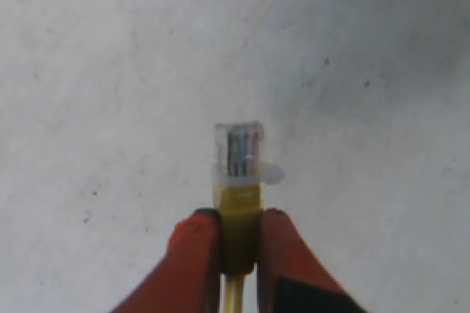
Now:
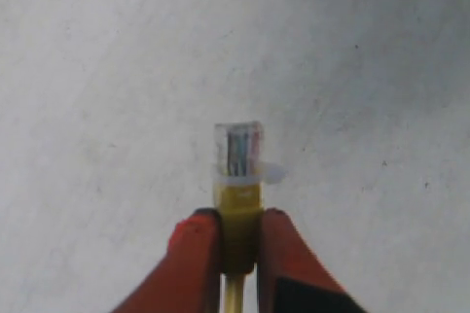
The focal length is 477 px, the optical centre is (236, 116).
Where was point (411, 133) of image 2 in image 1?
[354, 33]
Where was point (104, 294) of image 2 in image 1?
[40, 178]
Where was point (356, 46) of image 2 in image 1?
out of view
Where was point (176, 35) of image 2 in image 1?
out of view
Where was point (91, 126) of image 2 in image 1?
[28, 13]
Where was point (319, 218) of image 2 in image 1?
[258, 113]
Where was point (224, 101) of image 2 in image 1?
out of view
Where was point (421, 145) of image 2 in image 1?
[364, 45]
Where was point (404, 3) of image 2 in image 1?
out of view
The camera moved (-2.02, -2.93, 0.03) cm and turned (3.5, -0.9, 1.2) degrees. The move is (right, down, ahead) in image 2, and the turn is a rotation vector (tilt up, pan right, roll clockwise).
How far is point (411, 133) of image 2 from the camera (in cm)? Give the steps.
Same point in image 1: (354, 33)
Lens distortion: small
Without the rotation = (354, 33) rotated by (-3.5, 0.9, -1.2) degrees = (359, 60)
Shift in y = 60 − 133 = -73 px
Pixels from centre = 60 − 116 = -56 px
Depth = (focal length × move down − pixels from centre × move ahead) ÷ shift = (477 × (-2.93) − (-56) × 0.03) ÷ (-73) = (-1397.61 − (-1.68)) ÷ (-73) = -1395.93 ÷ (-73) = 19.1 cm
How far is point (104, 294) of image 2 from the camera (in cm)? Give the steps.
Same point in image 1: (40, 178)
Lens distortion: small
Without the rotation = (40, 178) rotated by (-3.5, 0.9, -1.2) degrees = (48, 211)
Shift in y = 211 − 294 = -83 px
Pixels from centre = 211 − 116 = 95 px
Depth = (focal length × move down − pixels from centre × move ahead) ÷ shift = (477 × (-2.93) − 95 × 0.03) ÷ (-83) = (-1397.61 − 2.85) ÷ (-83) = -1400.46 ÷ (-83) = 16.9 cm
